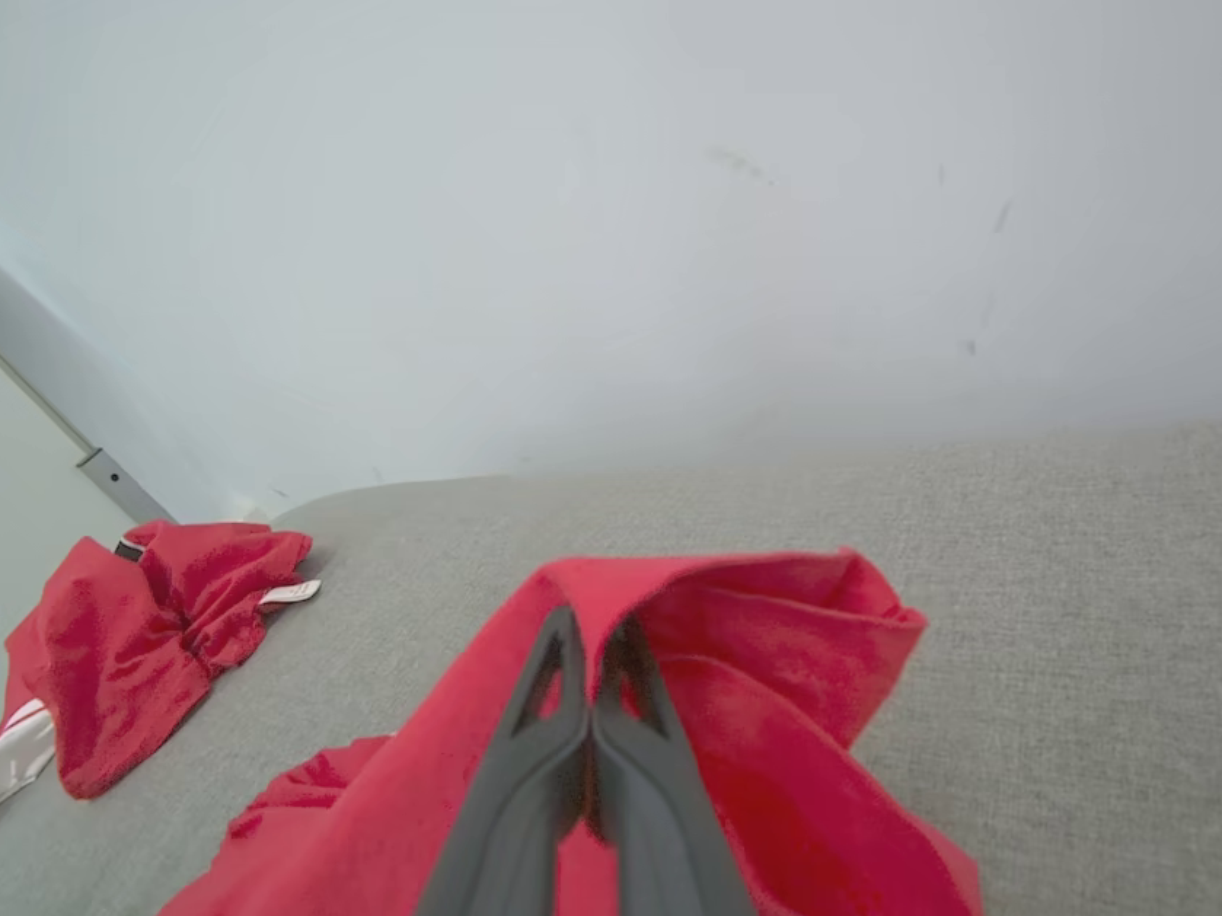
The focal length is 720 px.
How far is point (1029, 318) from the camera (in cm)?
47.9
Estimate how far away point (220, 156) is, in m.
0.678
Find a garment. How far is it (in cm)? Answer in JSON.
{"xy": [142, 624], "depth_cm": 38.9}
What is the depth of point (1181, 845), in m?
0.163
